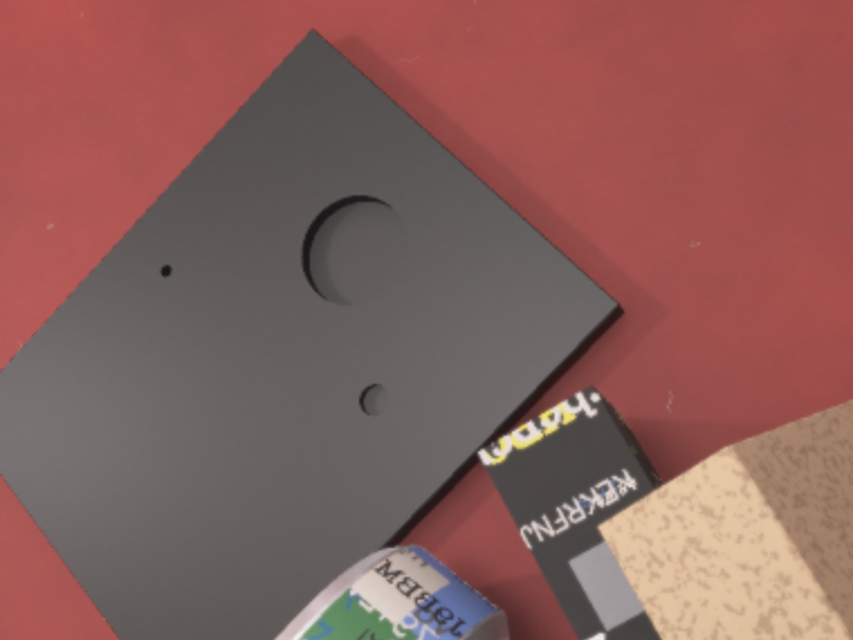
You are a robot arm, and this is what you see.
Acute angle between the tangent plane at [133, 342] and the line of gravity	90°
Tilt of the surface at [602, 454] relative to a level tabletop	0°
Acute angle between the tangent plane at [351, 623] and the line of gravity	51°
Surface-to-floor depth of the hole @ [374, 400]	4 mm
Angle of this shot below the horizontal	69°
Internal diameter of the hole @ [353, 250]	35 mm
